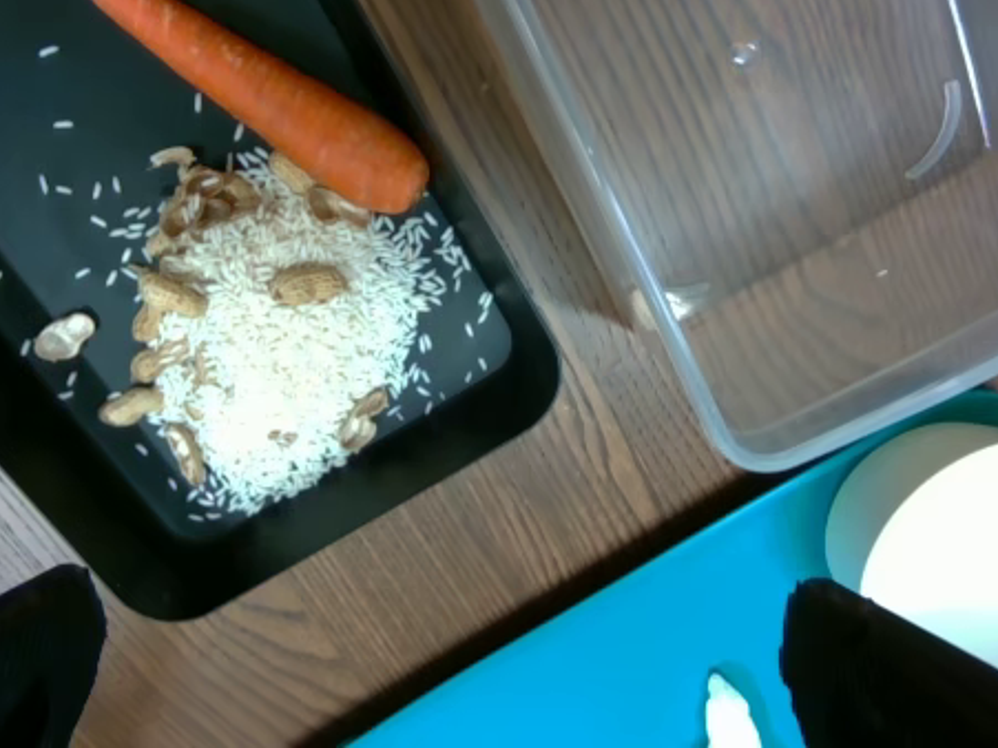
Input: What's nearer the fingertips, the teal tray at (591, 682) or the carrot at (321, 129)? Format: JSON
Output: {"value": "carrot"}
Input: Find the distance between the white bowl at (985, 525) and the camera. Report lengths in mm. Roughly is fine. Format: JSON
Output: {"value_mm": 285}
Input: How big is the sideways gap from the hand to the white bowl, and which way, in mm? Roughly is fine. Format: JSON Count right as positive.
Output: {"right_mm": 216}
